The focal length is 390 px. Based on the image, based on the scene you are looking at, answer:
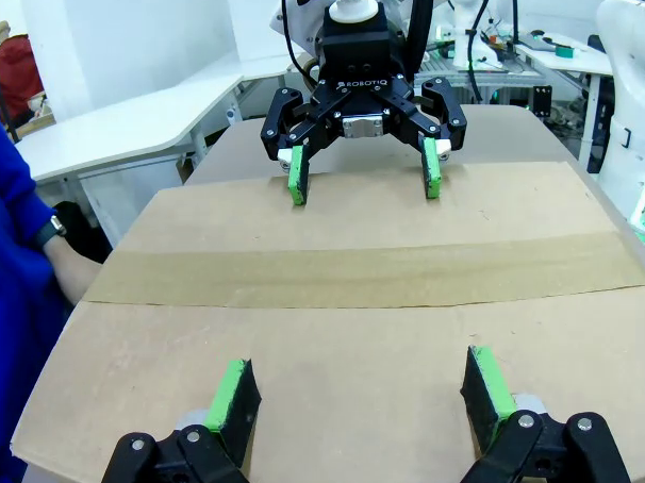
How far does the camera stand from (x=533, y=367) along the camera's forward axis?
0.135m

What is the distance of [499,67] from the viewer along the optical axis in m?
1.348

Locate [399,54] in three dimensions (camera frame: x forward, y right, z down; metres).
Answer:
(0.286, 0.062, -0.152)

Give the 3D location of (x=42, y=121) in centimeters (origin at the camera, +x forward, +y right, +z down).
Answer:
(171.0, -159.1, -68.3)

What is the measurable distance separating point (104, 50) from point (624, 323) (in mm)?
1931

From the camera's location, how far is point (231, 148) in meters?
0.637

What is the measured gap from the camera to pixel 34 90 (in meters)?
1.940

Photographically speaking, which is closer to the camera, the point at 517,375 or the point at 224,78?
the point at 517,375

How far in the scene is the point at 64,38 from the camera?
1.211 meters

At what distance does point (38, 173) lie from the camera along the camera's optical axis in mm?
792

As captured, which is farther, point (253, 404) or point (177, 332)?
point (177, 332)

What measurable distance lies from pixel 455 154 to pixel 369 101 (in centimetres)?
27.6

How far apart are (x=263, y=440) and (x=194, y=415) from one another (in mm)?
36

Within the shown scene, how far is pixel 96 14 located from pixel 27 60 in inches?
42.59

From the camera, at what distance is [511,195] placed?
0.796 feet

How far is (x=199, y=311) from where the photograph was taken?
0.623 feet

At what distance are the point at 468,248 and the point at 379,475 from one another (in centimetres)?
13.2

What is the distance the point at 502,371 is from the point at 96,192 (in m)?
1.845

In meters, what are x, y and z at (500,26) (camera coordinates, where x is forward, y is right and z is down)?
(1.903, 1.066, -1.304)

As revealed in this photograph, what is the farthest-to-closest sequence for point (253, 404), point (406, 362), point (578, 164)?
point (578, 164) > point (406, 362) > point (253, 404)

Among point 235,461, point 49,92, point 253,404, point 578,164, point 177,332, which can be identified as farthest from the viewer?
point 49,92

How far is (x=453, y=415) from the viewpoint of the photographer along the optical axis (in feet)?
0.417

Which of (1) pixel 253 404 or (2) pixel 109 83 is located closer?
(1) pixel 253 404
